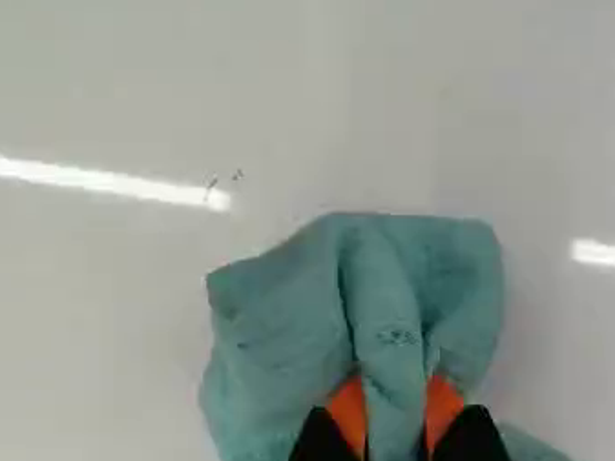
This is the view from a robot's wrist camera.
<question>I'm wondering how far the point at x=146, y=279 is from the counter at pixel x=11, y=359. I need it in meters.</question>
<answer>That's roughly 0.081m.</answer>
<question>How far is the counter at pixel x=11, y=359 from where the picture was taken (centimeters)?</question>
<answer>Maybe 25.2cm.</answer>
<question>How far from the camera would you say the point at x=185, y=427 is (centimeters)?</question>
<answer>Roughly 22.2cm.</answer>
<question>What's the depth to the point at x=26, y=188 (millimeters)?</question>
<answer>Roughly 287mm from the viewpoint.</answer>
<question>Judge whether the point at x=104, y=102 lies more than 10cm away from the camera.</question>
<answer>yes</answer>
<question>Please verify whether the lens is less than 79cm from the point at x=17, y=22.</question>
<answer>yes</answer>
